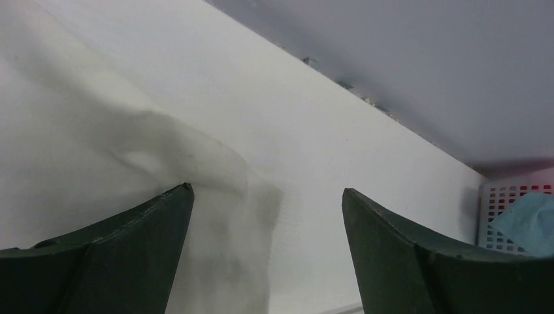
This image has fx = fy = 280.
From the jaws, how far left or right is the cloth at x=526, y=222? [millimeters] right: 326
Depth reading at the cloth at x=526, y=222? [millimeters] 358
